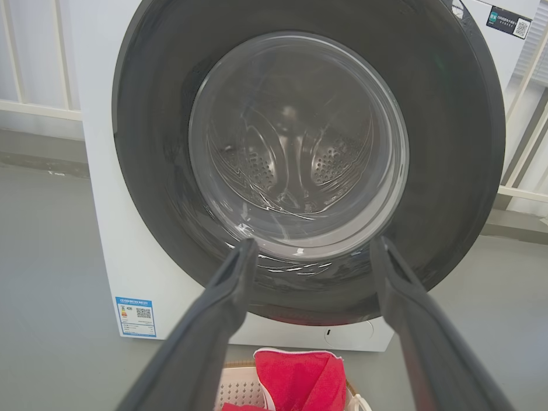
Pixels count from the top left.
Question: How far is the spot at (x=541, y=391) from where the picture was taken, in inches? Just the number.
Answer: 21.4

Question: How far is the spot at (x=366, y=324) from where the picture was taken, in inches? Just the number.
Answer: 22.0

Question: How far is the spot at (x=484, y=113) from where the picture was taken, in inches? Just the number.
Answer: 9.3

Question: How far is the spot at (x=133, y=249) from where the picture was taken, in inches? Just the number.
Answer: 19.7

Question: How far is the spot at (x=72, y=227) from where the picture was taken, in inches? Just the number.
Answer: 36.5

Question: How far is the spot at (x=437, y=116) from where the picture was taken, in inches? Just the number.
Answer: 10.5

